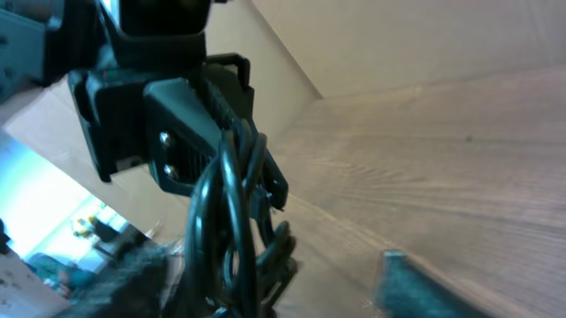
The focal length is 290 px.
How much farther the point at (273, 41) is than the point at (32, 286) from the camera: 72.4 cm.
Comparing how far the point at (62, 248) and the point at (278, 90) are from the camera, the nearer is the point at (278, 90).
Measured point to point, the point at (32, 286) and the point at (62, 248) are 344.8 cm apart.
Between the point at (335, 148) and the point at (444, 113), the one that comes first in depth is the point at (444, 113).
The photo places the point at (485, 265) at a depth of 31.1 cm.
